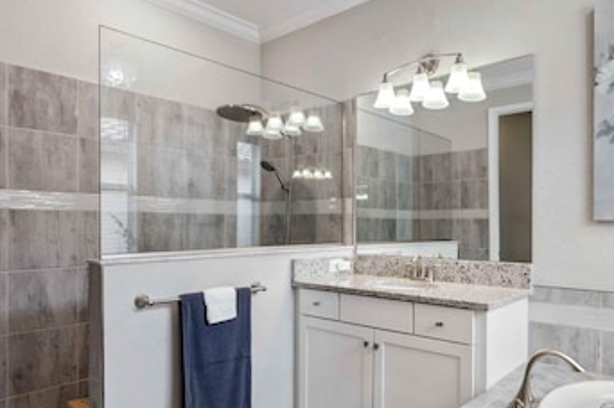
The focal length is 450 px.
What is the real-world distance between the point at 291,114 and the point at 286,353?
4.68ft

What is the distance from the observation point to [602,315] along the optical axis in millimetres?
1817

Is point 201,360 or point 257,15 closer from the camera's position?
point 201,360

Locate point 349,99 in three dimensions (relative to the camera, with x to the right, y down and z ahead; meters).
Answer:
(0.30, -0.68, 2.96)

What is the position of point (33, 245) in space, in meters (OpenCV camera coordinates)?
(-1.38, 0.21, 2.46)

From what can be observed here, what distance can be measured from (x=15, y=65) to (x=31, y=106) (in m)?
0.21

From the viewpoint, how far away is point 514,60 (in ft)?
7.00

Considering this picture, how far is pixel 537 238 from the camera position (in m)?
2.04

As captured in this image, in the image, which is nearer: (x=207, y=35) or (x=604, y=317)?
(x=604, y=317)

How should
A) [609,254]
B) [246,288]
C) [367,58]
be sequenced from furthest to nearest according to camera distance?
[367,58], [246,288], [609,254]

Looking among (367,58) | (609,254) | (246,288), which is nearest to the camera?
(609,254)

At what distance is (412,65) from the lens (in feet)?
8.61

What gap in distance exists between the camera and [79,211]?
2.62 m

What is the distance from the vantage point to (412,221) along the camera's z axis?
2608 millimetres

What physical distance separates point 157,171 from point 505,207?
168 centimetres

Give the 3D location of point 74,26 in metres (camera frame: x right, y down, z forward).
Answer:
(-1.26, -0.98, 2.67)

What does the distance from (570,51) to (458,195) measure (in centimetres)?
85

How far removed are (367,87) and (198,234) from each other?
1.41 meters

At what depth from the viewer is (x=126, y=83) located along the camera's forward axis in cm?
209

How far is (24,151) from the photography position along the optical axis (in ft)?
8.08

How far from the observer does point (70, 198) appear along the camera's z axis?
259cm

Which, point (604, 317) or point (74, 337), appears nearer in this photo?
point (604, 317)

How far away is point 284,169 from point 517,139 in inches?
51.6
